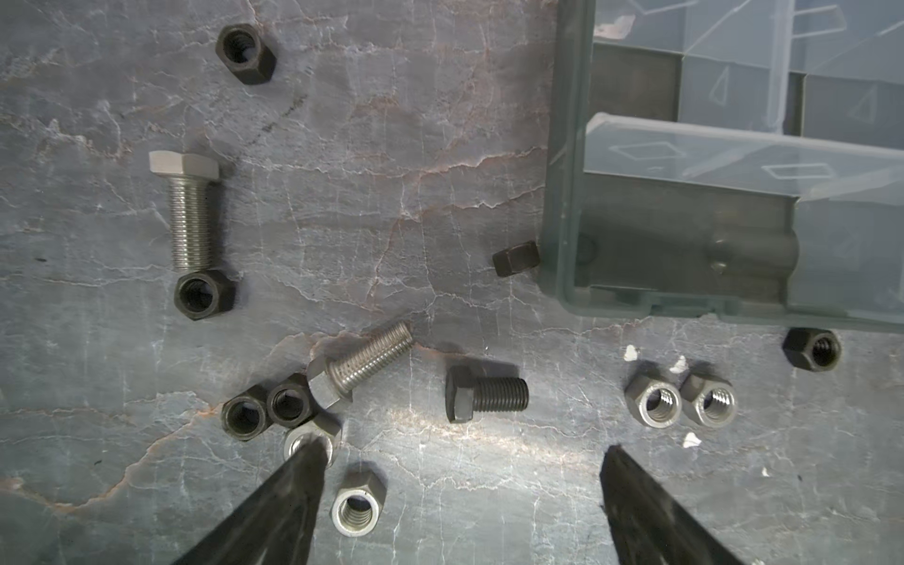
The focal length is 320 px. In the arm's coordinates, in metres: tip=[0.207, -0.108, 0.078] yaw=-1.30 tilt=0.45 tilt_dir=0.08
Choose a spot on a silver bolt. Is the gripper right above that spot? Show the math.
Silver bolt: at (189, 171)
Spot straight below the gripper: (448, 390)
Offset right in the image ≈ -0.113 m
Offset up in the image ≈ 0.094 m
Image right, in the arm's axes = (cos(yaw), sin(yaw)) = (cos(-1.30), sin(-1.30)) = (0.267, -0.964)
Image up, in the arm's axes = (-sin(yaw), cos(yaw)) = (0.964, 0.267)
Move = offset right × image right + offset up × image up = -0.113 × (0.267, -0.964) + 0.094 × (0.964, 0.267) = (0.060, 0.134) m
Goal = tip + move = (0.207, -0.108) + (0.060, 0.134) = (0.267, 0.026) m
Length of the move = √(0.060² + 0.134²) = 0.147 m
Lined up (within 0.02 m)? 0.147 ≥ 0.02, so no
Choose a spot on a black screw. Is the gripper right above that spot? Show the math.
Black screw: at (472, 393)
Spot straight below the gripper: (448, 390)
Offset right in the image ≈ 0.010 m
Offset up in the image ≈ -0.001 m
Image right, in the arm's axes = (cos(yaw), sin(yaw)) = (cos(-1.30), sin(-1.30)) = (0.267, -0.964)
Image up, in the arm's axes = (-sin(yaw), cos(yaw)) = (0.964, 0.267)
Move = offset right × image right + offset up × image up = 0.010 × (0.267, -0.964) + (-0.001) × (0.964, 0.267) = (0.002, -0.010) m
Goal = tip + move = (0.207, -0.108) + (0.002, -0.010) = (0.209, -0.118) m
Length of the move = √(0.002² + (-0.010)²) = 0.010 m
Lined up (within 0.02 m)? 0.010 < 0.02, so yes
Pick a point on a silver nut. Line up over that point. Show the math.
Silver nut: at (359, 501)
Spot straight below the gripper: (448, 390)
Offset right in the image ≈ -0.047 m
Offset up in the image ≈ -0.061 m
Image right, in the arm's axes = (cos(yaw), sin(yaw)) = (cos(-1.30), sin(-1.30)) = (0.267, -0.964)
Image up, in the arm's axes = (-sin(yaw), cos(yaw)) = (0.964, 0.267)
Move = offset right × image right + offset up × image up = -0.047 × (0.267, -0.964) + (-0.061) × (0.964, 0.267) = (-0.071, 0.029) m
Goal = tip + move = (0.207, -0.108) + (-0.071, 0.029) = (0.136, -0.079) m
Length of the move = √((-0.071)² + 0.029²) = 0.077 m
Already lined up (within 0.02 m)? 0.077 ≥ 0.02, so no
